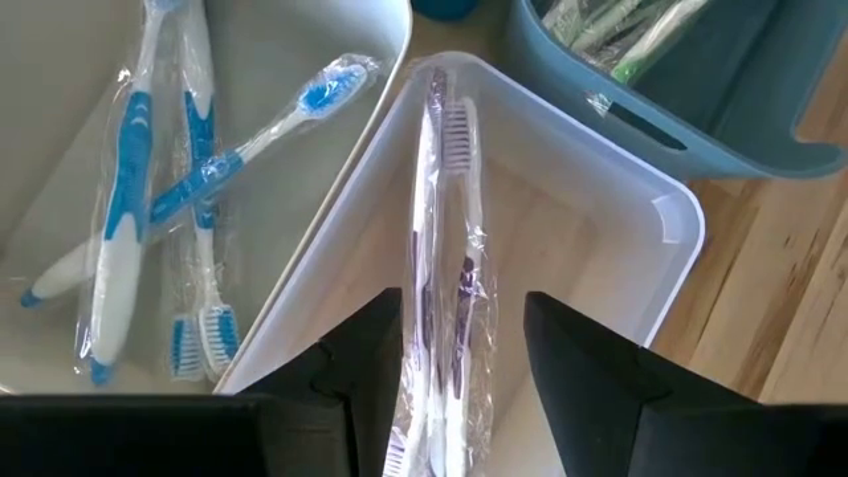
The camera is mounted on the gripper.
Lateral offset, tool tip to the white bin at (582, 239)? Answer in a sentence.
The sideways correction needed to align the end effector with the white bin at (582, 239) is 2.8 inches to the right.
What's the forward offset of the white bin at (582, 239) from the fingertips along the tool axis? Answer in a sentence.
In the pointing direction, the distance still to close between the jaws and the white bin at (582, 239) is 4.5 inches.
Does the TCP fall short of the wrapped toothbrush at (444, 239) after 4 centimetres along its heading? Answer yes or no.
yes
